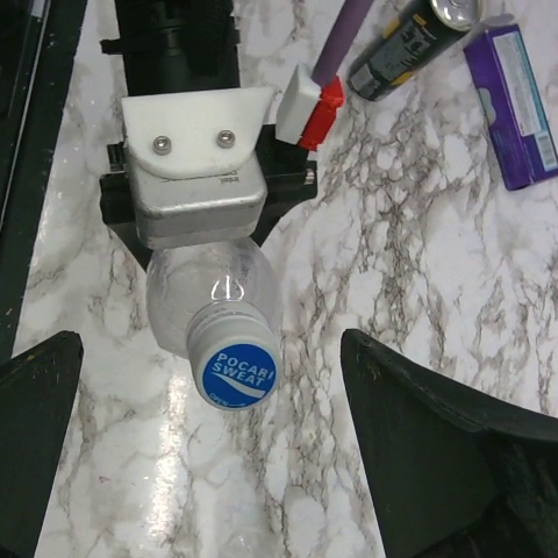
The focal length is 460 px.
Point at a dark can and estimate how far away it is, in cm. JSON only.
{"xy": [429, 26], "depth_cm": 39.8}
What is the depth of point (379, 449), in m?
0.113
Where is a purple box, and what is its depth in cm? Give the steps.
Location: (496, 57)
Endpoints: (488, 29), (535, 183)
Size in pixels = √((535 − 488)² + (183 − 29)²) = 161 px
Real size ≈ 18.8 cm
Distance from the camera = focal length × real size ÷ size in pixels = 460 × 18.8 ÷ 161 = 53.7 cm
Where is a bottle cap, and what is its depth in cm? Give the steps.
Location: (233, 348)
Endpoints: (220, 303), (249, 407)
Size in pixels = √((249 − 220)² + (407 − 303)²) = 108 px
Real size ≈ 3.7 cm
Distance from the camera = focal length × real size ÷ size in pixels = 460 × 3.7 ÷ 108 = 15.8 cm
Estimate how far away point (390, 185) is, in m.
0.536
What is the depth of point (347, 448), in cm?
51.3
